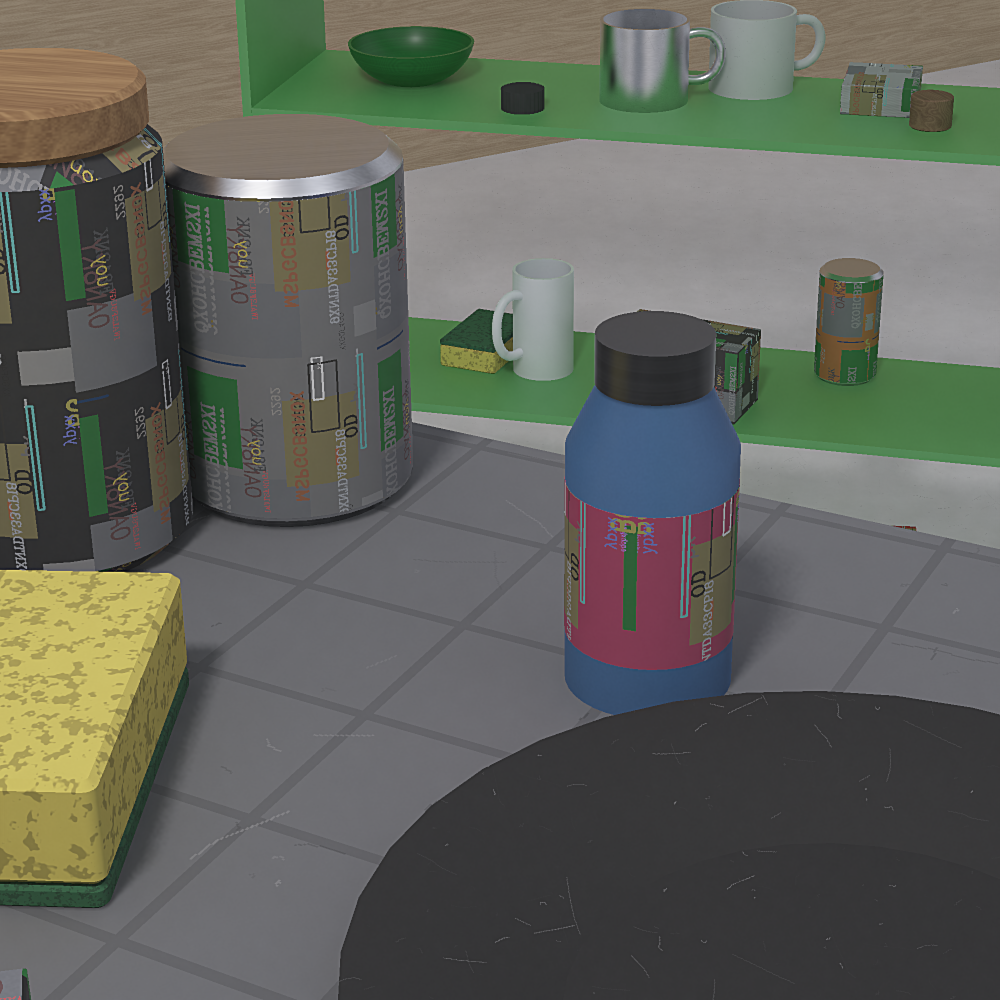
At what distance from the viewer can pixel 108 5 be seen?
3.542 metres

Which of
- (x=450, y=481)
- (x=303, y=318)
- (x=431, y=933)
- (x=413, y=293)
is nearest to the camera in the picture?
(x=431, y=933)

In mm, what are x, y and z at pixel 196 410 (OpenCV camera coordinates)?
(-91, -27, 643)

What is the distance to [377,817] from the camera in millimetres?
515

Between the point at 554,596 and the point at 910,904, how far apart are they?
0.168 meters

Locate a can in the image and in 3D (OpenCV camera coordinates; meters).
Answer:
(291, 316), at (-0.060, -0.053, 0.618)

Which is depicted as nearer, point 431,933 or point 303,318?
point 431,933

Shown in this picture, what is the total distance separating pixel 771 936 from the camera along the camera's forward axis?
466mm

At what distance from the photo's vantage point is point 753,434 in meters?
2.153

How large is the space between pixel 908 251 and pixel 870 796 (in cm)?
313.0

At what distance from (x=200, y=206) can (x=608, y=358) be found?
0.150 metres

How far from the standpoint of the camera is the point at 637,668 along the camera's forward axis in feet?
1.792

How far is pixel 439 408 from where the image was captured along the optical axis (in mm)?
2229

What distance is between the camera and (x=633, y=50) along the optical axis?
2078mm

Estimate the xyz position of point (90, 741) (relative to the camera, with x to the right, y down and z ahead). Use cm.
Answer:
(-9.3, 5.5, 48.4)

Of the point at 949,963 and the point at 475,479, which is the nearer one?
the point at 949,963

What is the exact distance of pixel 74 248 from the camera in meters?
0.574

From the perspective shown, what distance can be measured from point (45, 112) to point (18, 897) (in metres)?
0.206
